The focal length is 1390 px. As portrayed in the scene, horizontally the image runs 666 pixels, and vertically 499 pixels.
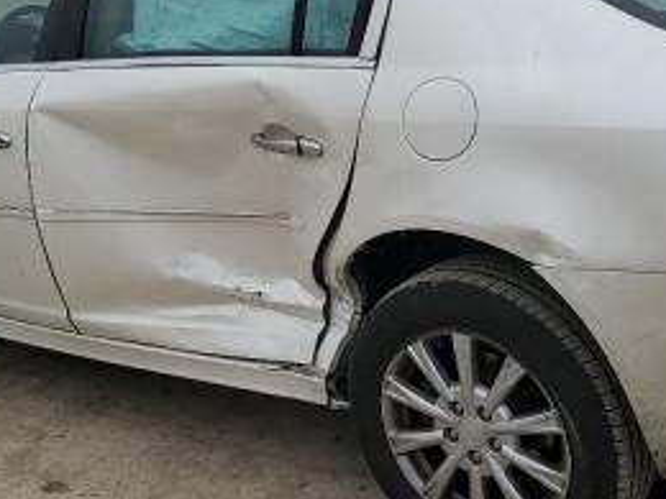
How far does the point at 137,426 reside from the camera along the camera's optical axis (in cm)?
409

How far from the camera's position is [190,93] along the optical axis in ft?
11.0

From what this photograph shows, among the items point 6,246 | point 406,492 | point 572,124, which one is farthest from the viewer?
point 6,246

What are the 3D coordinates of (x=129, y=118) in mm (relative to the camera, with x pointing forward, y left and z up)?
(3507, 507, 327)

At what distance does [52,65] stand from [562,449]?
1.75 meters

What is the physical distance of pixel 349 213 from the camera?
309 centimetres

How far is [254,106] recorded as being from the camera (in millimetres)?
3244

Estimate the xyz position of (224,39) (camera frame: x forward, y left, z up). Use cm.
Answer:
(342, 27, 51)

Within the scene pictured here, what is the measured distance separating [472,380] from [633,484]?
40 cm

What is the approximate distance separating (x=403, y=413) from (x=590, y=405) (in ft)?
1.70

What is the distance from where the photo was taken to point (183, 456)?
152 inches

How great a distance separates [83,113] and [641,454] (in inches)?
66.3

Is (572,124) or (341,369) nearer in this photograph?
(572,124)

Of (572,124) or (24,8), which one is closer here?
(572,124)

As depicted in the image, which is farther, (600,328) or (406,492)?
(406,492)

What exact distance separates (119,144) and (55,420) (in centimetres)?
103

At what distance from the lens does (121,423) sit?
4.12m

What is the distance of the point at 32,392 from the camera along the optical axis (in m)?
4.40

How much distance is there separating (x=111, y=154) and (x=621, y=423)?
1.52 m

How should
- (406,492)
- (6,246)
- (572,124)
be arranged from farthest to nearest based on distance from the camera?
(6,246), (406,492), (572,124)

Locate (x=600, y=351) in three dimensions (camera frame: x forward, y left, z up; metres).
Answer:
(2.74, -0.53, -0.20)

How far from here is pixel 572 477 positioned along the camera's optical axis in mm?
2853

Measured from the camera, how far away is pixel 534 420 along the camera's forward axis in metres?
2.89
